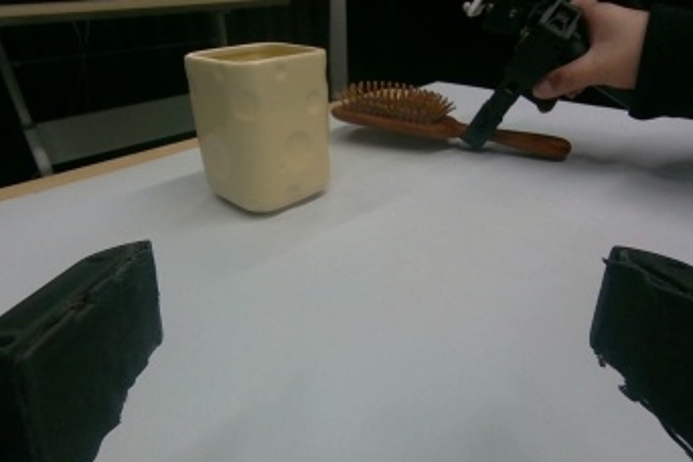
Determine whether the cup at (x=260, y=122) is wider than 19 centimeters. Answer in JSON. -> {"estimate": false}
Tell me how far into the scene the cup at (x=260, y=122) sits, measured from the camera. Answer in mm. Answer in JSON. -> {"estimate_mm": 295}
